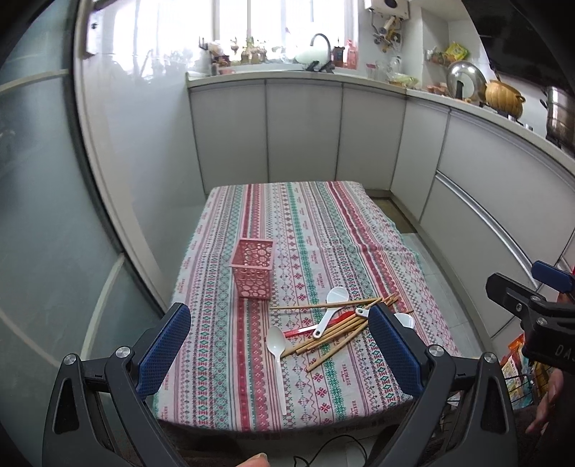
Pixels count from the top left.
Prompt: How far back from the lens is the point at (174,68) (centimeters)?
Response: 66.4 cm

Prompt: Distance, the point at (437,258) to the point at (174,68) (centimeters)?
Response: 156.2 cm

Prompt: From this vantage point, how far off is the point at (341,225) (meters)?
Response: 0.642 m

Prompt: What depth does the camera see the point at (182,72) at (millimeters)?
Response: 751 mm

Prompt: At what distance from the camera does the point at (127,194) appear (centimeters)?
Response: 36.0 cm

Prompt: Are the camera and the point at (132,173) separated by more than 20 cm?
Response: yes

